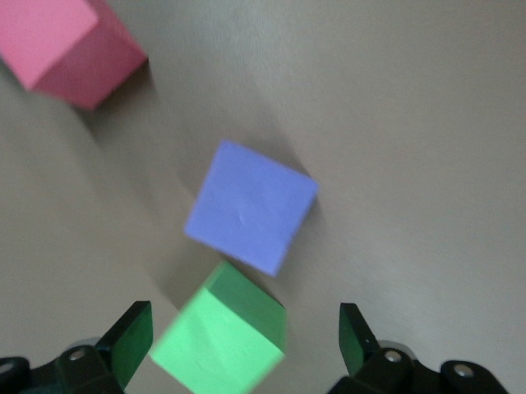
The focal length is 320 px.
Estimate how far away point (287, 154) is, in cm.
23.6
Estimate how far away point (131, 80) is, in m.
0.239
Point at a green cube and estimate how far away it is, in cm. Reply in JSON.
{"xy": [219, 336], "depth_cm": 19.4}
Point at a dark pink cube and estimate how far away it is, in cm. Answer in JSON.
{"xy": [70, 48], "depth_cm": 18.1}
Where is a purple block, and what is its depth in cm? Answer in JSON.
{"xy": [251, 208], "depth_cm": 18.2}
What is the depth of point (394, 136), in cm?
22.9
